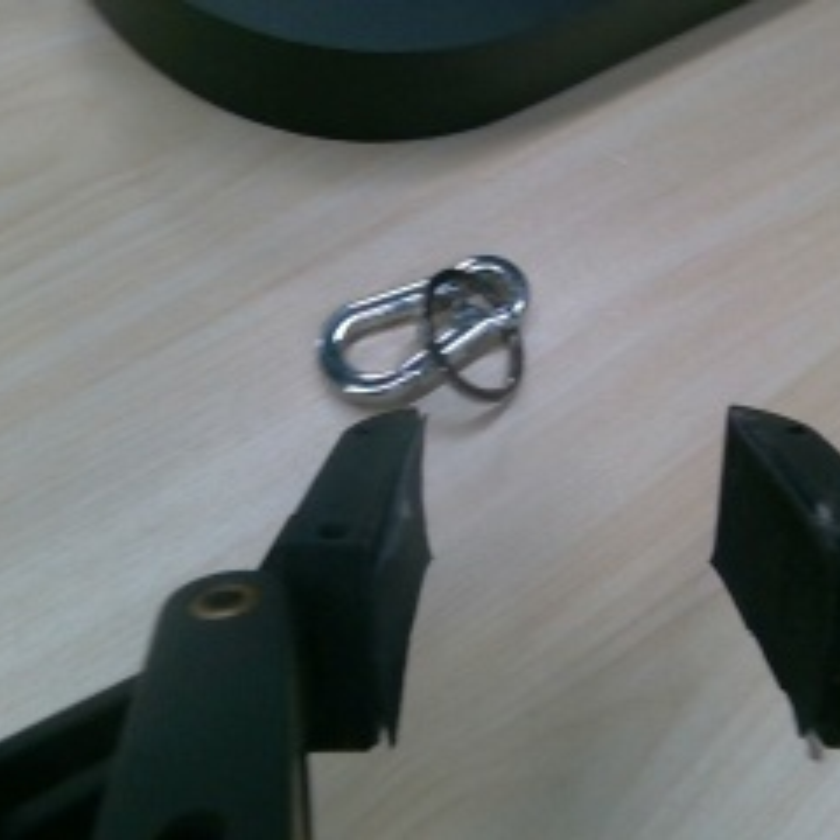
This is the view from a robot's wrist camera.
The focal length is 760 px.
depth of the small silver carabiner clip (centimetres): 17
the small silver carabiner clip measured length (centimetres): 4
